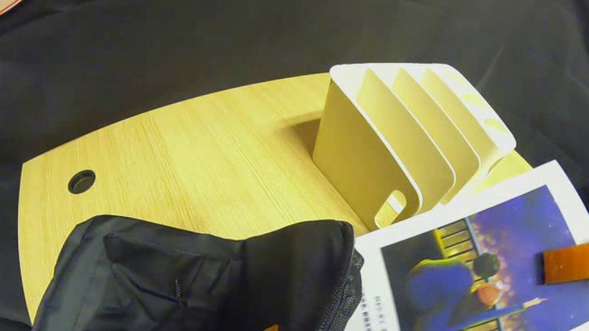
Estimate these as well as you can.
Operator: From the camera's viewpoint, is the point at (79, 175) closer in than the point at (92, 227)?
Robot: No.
Operator: Tell me the distance from the viewpoint to the point at (127, 221).
Robot: Looks like 12.0 inches.
Operator: camera to the point at (384, 189) distance pls
Robot: Estimated at 14.6 inches.
Operator: Distance of the point at (162, 28) from the lens?
Robot: About 16.0 inches from the camera.
